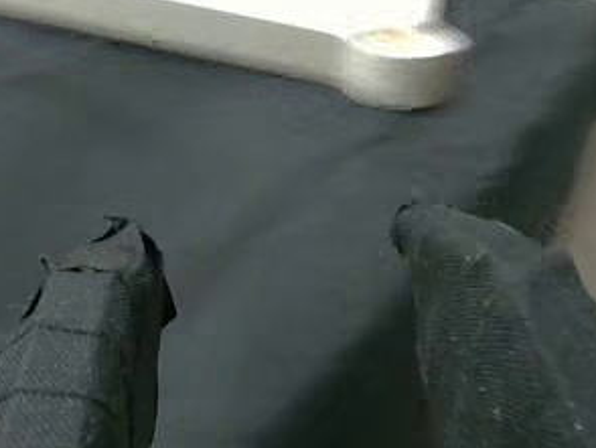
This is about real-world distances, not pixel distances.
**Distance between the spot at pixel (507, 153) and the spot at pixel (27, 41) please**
About 27 cm apart.

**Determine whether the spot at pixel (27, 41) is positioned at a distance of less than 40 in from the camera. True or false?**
true

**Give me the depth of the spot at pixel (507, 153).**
Close to 41 cm.

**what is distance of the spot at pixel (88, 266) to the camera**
The spot at pixel (88, 266) sits about 8 cm away.

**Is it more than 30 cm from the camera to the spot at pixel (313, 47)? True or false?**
true

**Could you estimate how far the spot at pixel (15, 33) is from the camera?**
Close to 45 cm.

